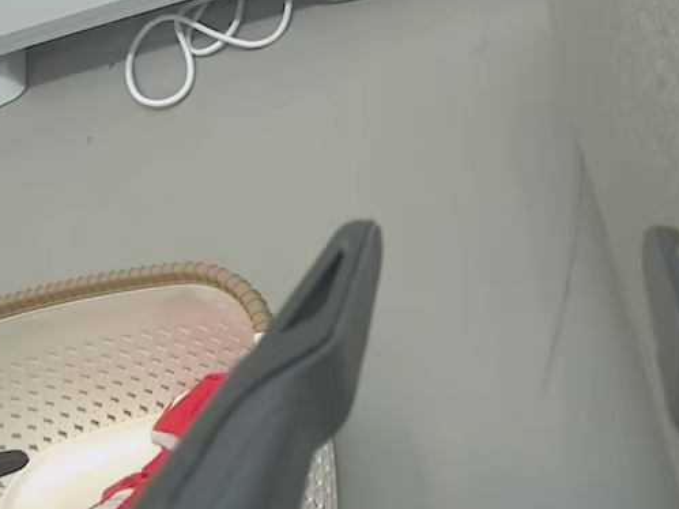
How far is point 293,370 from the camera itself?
3.23 inches

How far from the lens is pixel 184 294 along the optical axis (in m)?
0.410

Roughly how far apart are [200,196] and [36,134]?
25.0 cm

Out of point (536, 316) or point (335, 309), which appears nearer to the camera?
point (335, 309)

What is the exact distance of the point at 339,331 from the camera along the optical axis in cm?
8.7

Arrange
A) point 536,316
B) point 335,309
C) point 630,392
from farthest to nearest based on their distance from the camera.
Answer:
point 536,316 > point 630,392 > point 335,309

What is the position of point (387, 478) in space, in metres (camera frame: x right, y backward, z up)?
(0.032, -0.451, -0.148)

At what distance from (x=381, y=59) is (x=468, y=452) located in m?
0.407

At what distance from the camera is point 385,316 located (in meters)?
0.514

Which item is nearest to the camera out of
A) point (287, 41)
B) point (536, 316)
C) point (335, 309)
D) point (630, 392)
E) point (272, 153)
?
point (335, 309)

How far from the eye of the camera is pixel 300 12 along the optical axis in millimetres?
760

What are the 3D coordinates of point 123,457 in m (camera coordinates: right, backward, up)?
(-0.146, -0.520, -0.141)

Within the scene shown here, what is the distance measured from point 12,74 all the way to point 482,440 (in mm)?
690

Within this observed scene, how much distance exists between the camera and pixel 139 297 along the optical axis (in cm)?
41.8

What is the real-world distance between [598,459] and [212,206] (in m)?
0.405

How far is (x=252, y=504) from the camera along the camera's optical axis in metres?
0.071

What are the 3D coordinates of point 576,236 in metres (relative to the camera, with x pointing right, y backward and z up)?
(0.178, -0.486, 0.013)

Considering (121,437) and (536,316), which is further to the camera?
(121,437)

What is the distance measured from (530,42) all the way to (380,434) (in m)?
0.390

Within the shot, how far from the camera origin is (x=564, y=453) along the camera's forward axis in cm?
41.1

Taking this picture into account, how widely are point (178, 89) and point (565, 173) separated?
434 mm

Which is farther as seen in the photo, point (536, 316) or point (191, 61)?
point (191, 61)

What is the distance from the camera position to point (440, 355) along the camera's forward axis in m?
0.481
